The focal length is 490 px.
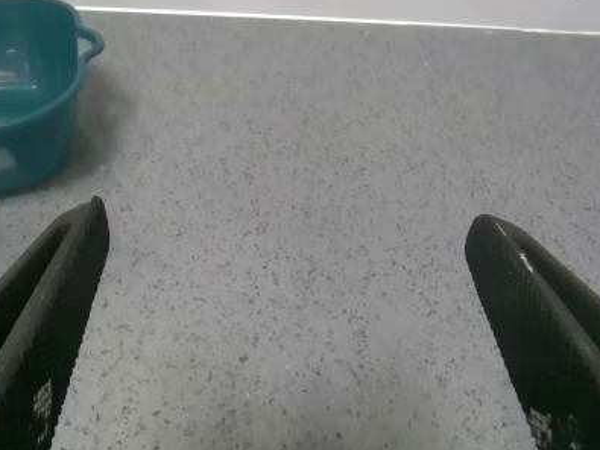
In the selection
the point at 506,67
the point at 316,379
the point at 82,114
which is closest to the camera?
the point at 316,379

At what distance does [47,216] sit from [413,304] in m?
0.270

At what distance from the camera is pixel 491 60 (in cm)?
58.2

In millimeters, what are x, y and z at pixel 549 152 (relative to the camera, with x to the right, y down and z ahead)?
(219, -63, 466)

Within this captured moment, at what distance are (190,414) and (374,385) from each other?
10.5 centimetres

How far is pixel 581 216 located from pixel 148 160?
1.146 ft

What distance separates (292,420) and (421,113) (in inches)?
13.26

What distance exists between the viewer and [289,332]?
0.303 m

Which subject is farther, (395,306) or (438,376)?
(395,306)

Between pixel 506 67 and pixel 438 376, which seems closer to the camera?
pixel 438 376

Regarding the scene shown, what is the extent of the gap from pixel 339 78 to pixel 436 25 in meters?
0.194

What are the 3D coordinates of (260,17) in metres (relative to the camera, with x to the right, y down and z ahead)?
(-0.051, -0.256, 0.619)

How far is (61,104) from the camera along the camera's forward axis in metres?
0.323

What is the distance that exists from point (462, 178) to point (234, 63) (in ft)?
0.875

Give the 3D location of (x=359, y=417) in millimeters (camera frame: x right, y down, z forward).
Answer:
(32, 104, 268)

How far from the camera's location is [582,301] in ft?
0.316

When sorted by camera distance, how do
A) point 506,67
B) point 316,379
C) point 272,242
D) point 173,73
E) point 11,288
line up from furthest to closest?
point 506,67
point 173,73
point 272,242
point 316,379
point 11,288

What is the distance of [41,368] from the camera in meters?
0.080

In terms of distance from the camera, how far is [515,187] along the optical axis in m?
0.427

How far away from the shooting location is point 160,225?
0.356 meters

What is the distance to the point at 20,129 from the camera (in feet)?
1.022

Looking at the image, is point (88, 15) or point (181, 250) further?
point (88, 15)

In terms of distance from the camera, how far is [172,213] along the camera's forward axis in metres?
0.367
